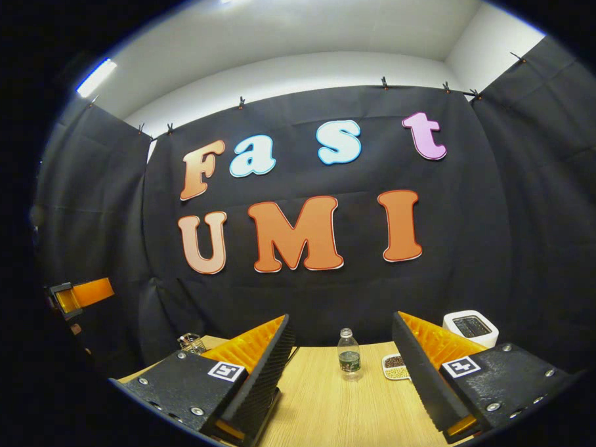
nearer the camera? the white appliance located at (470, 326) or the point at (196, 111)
white appliance located at (470, 326)
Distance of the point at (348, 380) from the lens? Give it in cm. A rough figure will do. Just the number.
42
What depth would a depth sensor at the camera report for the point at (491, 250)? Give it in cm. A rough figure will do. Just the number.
60
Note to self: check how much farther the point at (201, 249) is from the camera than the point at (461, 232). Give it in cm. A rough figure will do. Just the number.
22
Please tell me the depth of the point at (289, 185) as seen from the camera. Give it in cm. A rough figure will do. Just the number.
83
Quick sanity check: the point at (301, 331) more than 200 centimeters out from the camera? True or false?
False
